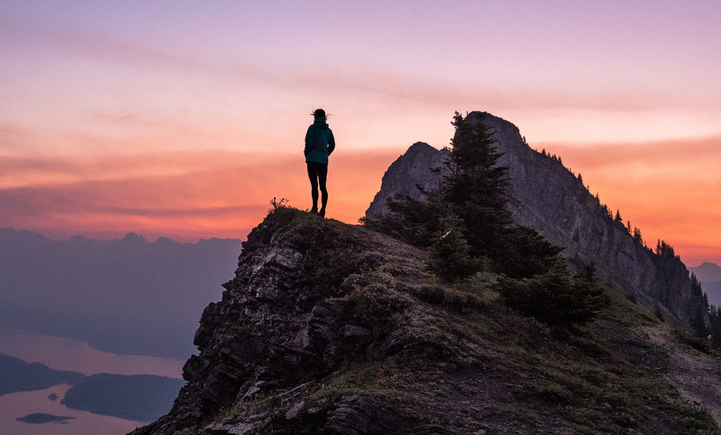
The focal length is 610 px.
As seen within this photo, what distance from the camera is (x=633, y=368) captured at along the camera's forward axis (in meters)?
19.4

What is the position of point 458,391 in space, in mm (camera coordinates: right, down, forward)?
(2354, 4261, 14301)

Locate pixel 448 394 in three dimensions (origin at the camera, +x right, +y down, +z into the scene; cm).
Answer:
(208, 426, 1400)

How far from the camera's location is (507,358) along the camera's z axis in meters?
16.5

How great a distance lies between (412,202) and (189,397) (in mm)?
13788

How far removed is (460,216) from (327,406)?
15715 mm

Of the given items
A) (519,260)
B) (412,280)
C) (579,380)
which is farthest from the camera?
(519,260)

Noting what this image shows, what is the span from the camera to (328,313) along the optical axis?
1888cm

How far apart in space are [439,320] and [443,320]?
0.54 ft

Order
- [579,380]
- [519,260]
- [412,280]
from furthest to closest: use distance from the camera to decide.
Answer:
[519,260] → [412,280] → [579,380]

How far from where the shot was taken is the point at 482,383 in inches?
587

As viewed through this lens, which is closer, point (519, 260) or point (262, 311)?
point (262, 311)

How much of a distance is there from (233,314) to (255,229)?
5513 mm

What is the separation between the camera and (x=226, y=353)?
2162 centimetres

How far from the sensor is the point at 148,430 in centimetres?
2284

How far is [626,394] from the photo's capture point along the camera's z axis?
16118mm

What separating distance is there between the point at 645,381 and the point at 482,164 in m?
14.2

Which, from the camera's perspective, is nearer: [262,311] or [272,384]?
[272,384]

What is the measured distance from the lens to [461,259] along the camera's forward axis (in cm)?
2158

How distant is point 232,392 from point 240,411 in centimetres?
422

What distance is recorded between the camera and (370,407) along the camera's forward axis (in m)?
13.0

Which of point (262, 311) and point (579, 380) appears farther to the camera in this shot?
point (262, 311)

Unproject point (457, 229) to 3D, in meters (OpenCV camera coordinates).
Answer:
(3.76, 0.63, 23.37)
